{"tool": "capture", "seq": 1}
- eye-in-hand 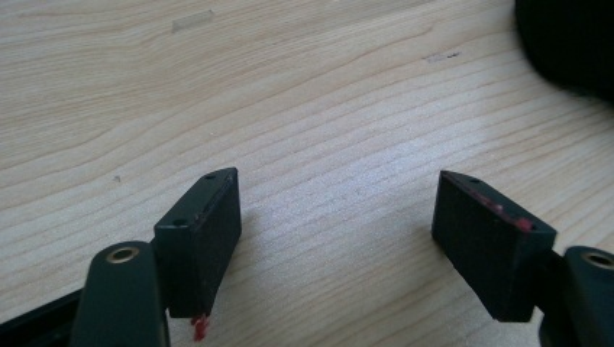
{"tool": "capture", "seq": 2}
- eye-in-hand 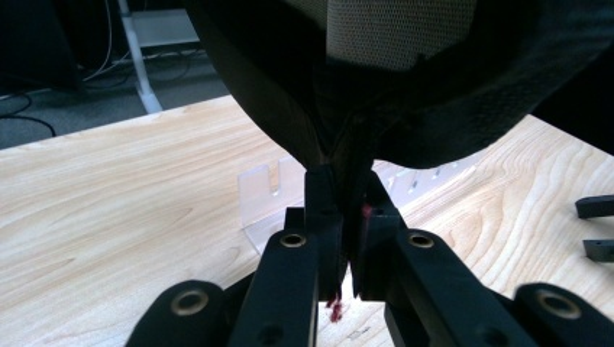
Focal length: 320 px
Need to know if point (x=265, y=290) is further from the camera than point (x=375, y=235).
No.
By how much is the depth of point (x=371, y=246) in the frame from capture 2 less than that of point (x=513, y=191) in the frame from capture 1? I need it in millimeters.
68 millimeters.
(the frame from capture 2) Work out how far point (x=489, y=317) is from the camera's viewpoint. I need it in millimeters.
52 millimeters.
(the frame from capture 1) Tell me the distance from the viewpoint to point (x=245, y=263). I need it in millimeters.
127 millimeters.
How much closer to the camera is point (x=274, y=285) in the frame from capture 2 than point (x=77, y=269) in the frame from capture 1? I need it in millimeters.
58 millimeters.
